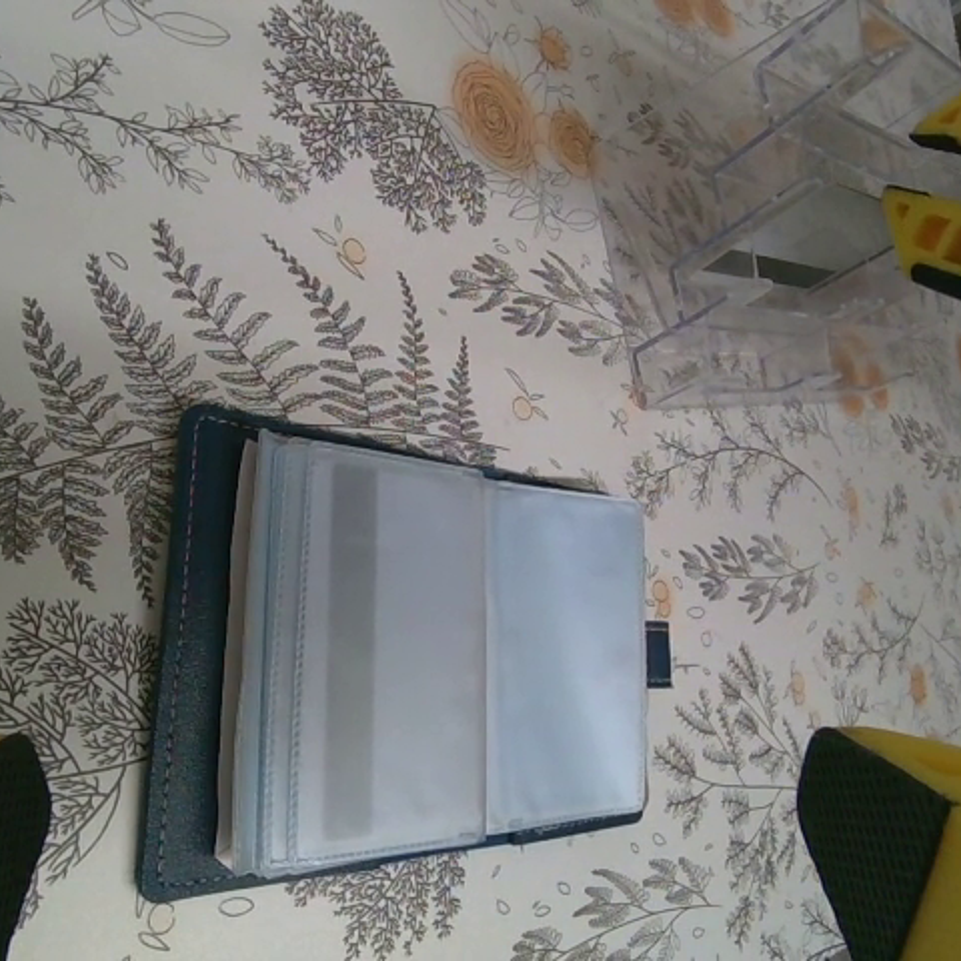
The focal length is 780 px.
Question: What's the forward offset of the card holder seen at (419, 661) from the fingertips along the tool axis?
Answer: 0.084 meters

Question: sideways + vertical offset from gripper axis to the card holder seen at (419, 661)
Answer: right 0.001 meters / down 0.052 meters

